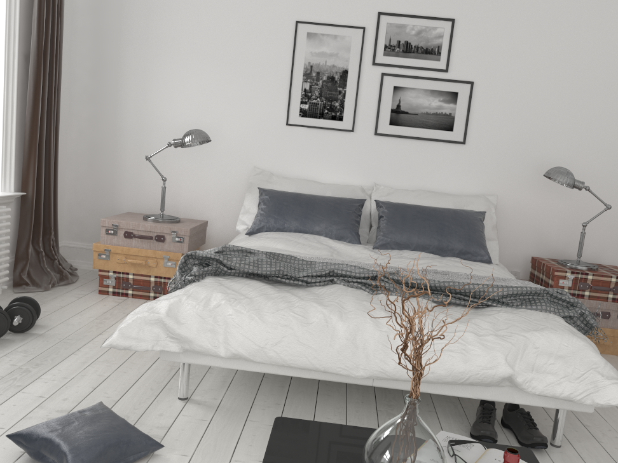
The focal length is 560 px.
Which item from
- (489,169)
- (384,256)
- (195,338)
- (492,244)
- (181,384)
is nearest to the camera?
(195,338)

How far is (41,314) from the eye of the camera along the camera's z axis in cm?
352

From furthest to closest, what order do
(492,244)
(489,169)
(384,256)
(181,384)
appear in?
(489,169) → (492,244) → (384,256) → (181,384)

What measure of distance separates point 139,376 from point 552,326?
194 cm

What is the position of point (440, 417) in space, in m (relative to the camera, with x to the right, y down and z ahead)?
(0.62, 0.88, 2.64)

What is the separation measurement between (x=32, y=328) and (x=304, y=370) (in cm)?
179

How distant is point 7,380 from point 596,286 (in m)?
3.55

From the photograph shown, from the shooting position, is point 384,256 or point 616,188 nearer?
point 384,256

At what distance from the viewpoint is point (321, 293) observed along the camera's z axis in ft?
8.70

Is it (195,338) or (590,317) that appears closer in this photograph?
(195,338)

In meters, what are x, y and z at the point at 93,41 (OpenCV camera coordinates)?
(-1.74, -1.53, 4.56)

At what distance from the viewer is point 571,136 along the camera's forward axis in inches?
173

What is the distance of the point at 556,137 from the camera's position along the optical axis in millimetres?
4403

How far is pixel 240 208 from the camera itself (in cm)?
465

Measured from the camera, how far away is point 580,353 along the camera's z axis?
2311 millimetres

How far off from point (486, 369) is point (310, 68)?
2.96m

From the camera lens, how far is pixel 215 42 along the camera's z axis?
449cm

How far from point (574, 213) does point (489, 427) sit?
2.64m

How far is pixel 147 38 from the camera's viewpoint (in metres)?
4.53

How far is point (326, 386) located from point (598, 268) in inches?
95.0

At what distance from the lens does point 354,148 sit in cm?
452

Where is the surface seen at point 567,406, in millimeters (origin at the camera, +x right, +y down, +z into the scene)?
(1083, 735, 2351)

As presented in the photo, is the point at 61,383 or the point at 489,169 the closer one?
the point at 61,383
